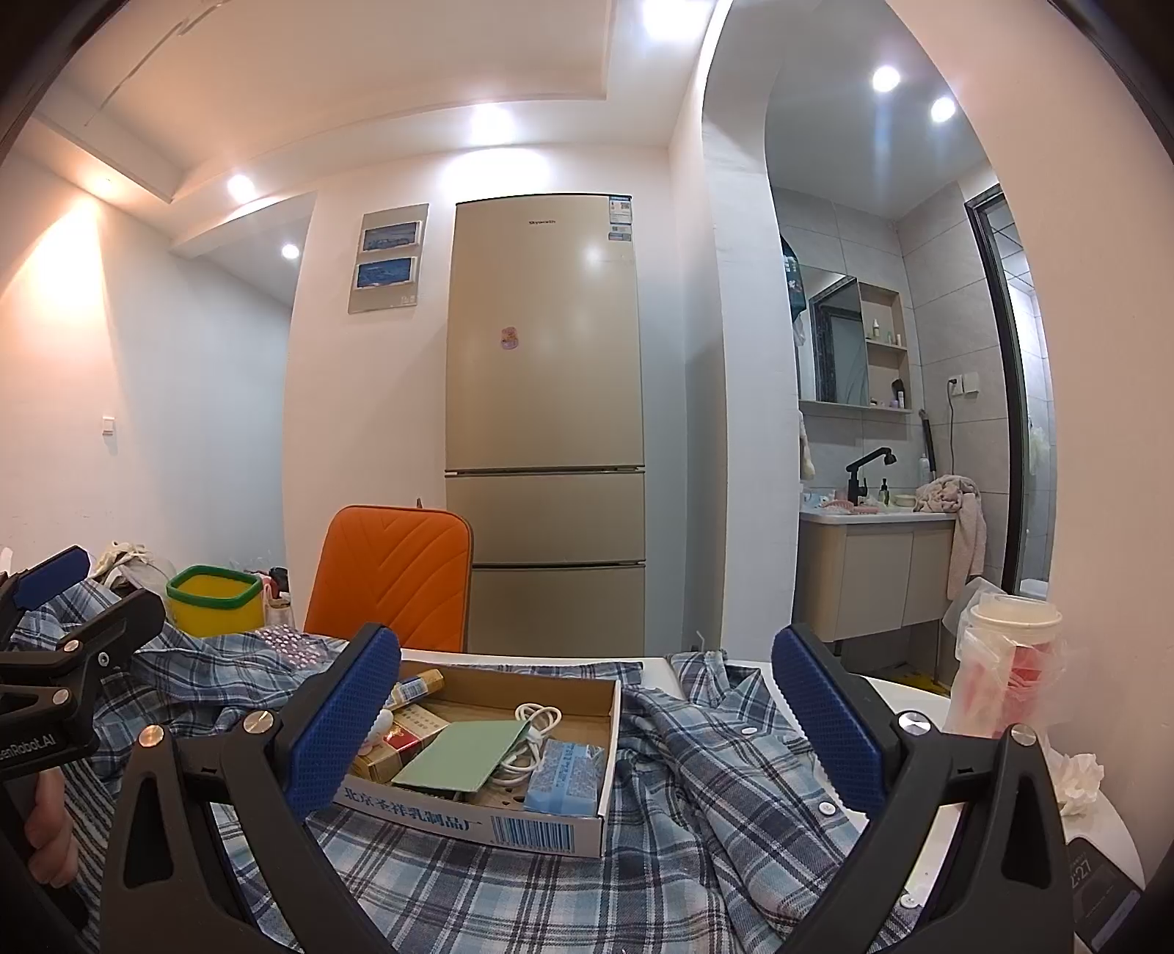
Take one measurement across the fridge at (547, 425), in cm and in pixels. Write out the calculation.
Real size ~ 51.4 cm
Endpoints: (446, 425), (642, 425)
Apparent size = 642 - 446 = 196 px
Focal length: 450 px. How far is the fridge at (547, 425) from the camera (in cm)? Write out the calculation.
Distance = focal length * real size / apparent size = 450 * 51.4 / 196 = 118.0 cm
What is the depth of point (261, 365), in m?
2.699
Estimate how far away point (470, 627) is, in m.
1.171
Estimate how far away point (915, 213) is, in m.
1.456
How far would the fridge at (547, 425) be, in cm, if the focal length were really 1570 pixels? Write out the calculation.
Distance = focal length * real size / apparent size = 1570 * 51.4 / 196 = 411.7 cm
